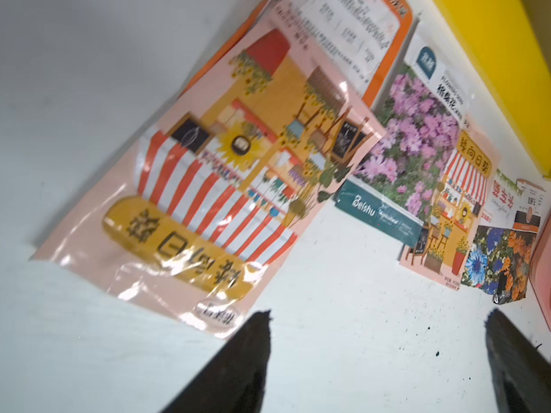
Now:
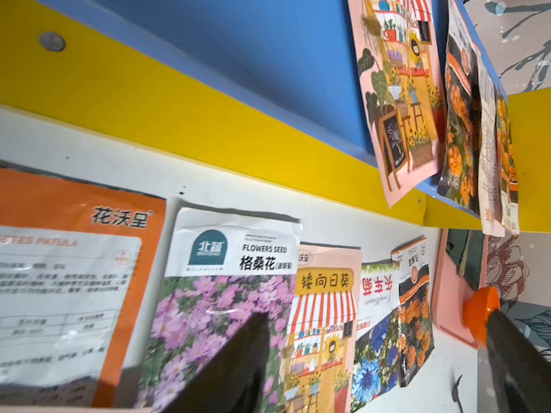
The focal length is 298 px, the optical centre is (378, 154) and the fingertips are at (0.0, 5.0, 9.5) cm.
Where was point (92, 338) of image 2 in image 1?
[366, 69]
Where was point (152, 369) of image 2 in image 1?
[384, 115]
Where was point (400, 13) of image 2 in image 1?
out of view
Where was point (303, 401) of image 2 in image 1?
[438, 235]
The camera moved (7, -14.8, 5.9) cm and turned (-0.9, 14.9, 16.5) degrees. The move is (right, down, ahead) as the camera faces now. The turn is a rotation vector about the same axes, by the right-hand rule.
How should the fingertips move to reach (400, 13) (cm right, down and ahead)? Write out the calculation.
Match in image 1: out of view, so can't triangulate
Depth ≈ 17.0 cm
Right of the camera ≈ 1.3 cm
Down from the camera ≈ -7.5 cm
Offset = (right, down, depth) - fingertips = (1.3, -7.5, 17.0) - (0.0, 5.0, 9.5) = (1.3, -12.5, 7.5) cm
Between the fingers? no
